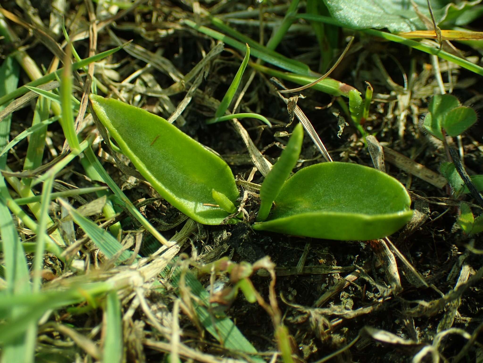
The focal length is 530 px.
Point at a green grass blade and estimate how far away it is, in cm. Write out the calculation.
Pixel: (42, 233)
Opposite edges: (35, 291), (51, 173)
Size in pixels = √((51 - 35)² + (291 - 173)²) = 119 px
Physical size ≈ 1.7 cm
Distance = focal length · physical size / size in pixels = 530 · 1.7 / 119 = 7.6 cm
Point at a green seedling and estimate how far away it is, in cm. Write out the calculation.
Pixel: (293, 199)
Opposite edges: (95, 112), (406, 220)
Size in pixels = √((406 - 95)² + (220 - 112)²) = 329 px
Physical size ≈ 5.5 cm
Distance = focal length · physical size / size in pixels = 530 · 5.5 / 329 = 8.9 cm
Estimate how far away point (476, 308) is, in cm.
8.6
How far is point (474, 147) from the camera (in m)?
0.103
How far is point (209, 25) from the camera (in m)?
0.118
